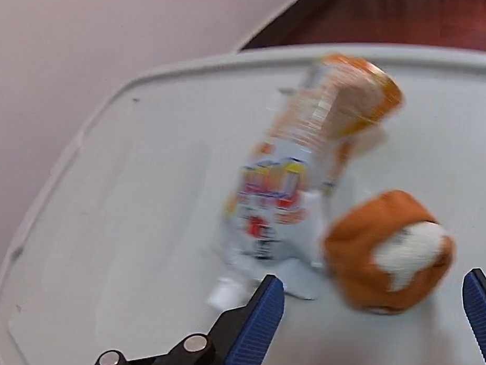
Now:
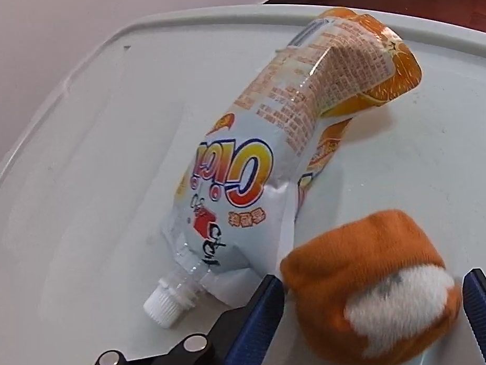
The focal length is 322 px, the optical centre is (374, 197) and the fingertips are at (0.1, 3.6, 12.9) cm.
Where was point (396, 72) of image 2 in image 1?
[384, 97]
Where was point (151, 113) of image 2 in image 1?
[178, 153]
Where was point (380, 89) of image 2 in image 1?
[374, 112]
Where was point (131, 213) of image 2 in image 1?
[179, 235]
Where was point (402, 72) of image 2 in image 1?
[388, 96]
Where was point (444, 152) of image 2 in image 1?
[430, 152]
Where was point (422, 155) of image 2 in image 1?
[414, 157]
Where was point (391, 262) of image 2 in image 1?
[401, 221]
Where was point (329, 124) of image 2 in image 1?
[338, 143]
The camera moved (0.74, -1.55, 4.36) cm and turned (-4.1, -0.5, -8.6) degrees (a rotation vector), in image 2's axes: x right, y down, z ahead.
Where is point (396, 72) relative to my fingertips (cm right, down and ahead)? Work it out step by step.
In image 1: (384, 97)
Lens distortion: small
With the camera's turn undone = (384, 97) rotated by (4.1, 0.5, 8.6) degrees = (404, 74)
Parallax in x = 404 - 396 = 8 px, too small to triangulate
Depth by eye ≈ 13.6 cm
Right of the camera ≈ 1.0 cm
Down from the camera ≈ -5.6 cm
From the fingertips = (right, down, depth) - fingertips = (1.0, -5.6, 13.6) - (0.1, 3.6, 12.9) = (0.9, -9.2, 0.7) cm
Between the fingers? no
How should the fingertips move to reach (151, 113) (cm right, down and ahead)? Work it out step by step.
In image 1: (178, 153)
Lens distortion: too large to triangulate
Depth by eye ≈ 19.1 cm
Right of the camera ≈ -16.6 cm
Down from the camera ≈ -6.3 cm
From the fingertips = (right, down, depth) - fingertips = (-16.6, -6.3, 19.1) - (0.1, 3.6, 12.9) = (-16.7, -9.9, 6.2) cm
Between the fingers? no
